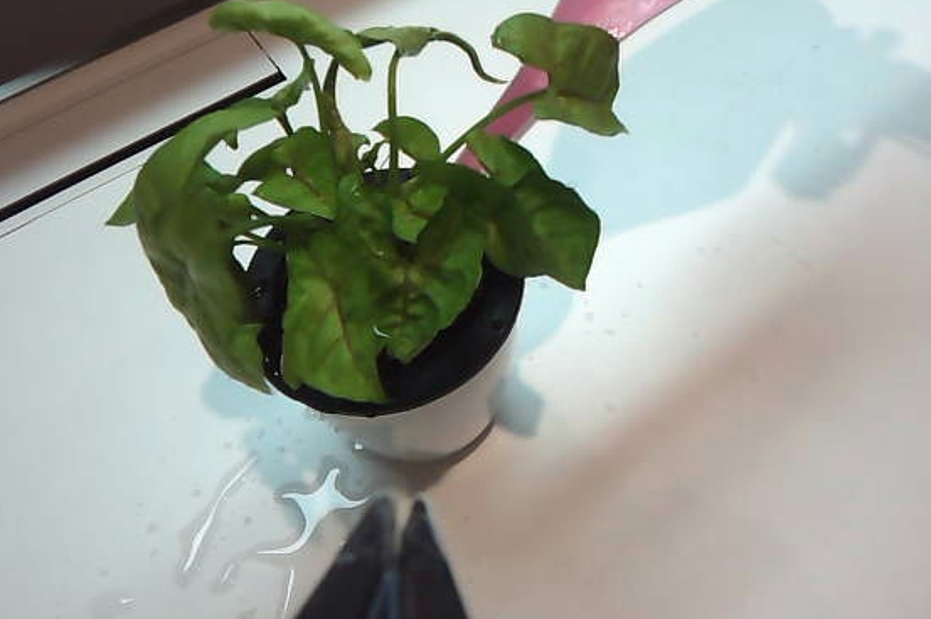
Forward distance along the gripper's axis, fingertips to the plant? Measure in inches.
6.7 inches.
Sideways distance, fingertips to the plant? Measure in inches.
Left 0.9 inches.
